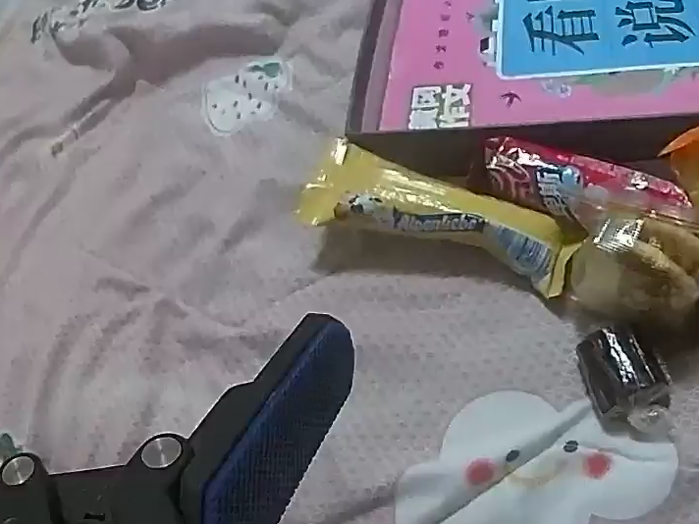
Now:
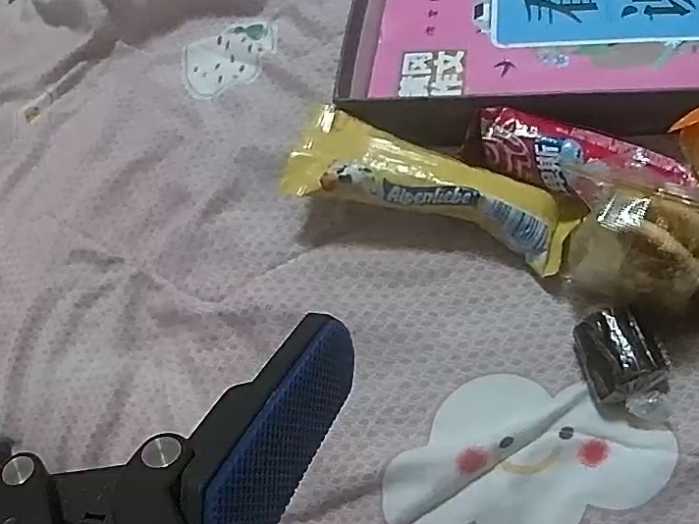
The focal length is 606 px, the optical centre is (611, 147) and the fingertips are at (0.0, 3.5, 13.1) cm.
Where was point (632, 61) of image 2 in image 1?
[633, 88]
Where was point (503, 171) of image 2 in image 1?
[507, 198]
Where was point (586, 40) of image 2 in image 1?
[588, 70]
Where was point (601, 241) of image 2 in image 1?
[598, 262]
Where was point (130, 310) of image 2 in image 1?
[155, 335]
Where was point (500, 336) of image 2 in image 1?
[507, 354]
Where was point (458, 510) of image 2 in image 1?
[468, 520]
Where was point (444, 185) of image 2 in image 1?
[451, 212]
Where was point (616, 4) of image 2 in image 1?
[616, 33]
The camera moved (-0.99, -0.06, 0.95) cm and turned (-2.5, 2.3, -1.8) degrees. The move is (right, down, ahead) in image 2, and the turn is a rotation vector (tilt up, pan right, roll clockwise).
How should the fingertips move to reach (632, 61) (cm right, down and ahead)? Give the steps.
In image 1: (633, 88)
Lens distortion: small
Without the rotation = (633, 88) rotated by (2.5, -2.3, 1.8) degrees = (611, 62)
Parallax in x = 611 - 632 = -21 px
Pixels from centre = 611 - 611 = 0 px
Depth = (focal length * move right - pixels from centre * move ahead) / parallax = (606 * (-0.99) - 0 * 0.95) / (-21) = (-599.94 - 0) / (-21) = -599.94 / (-21) = 28.6 cm
Right of the camera = (x - centre x) * depth / focal length = (632 - 611) * 28.6 / 606 = 1.0 cm
Down from the camera = (y - centre y) * depth / focal length = (61 - 147) * 28.6 / 606 = -4.1 cm
From the fingertips = (right, down, depth) - fingertips = (1.0, -4.1, 28.6) - (0.0, 3.5, 13.1) = (1.0, -7.6, 15.5) cm
If I closed now, would that point be between the fingertips? no
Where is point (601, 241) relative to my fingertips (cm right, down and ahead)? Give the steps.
In image 1: (598, 262)
Lens distortion: small
Without the rotation = (598, 262) rotated by (2.5, -2.3, 1.8) degrees = (571, 234)
Parallax in x = 571 - 601 = -30 px
Pixels from centre = 571 - 611 = -40 px
Depth = (focal length * move right - pixels from centre * move ahead) / parallax = (606 * (-0.99) - (-40) * 0.95) / (-30) = (-599.94 - (-38)) / (-30) = -561.94 / (-30) = 18.7 cm
Right of the camera = (x - centre x) * depth / focal length = (601 - 611) * 18.7 / 606 = -0.3 cm
Down from the camera = (y - centre y) * depth / focal length = (241 - 147) * 18.7 / 606 = 2.9 cm
From the fingertips = (right, down, depth) - fingertips = (-0.3, 2.9, 18.7) - (0.0, 3.5, 13.1) = (-0.3, -0.6, 5.6) cm
If I closed now, would that point be between the fingertips? no
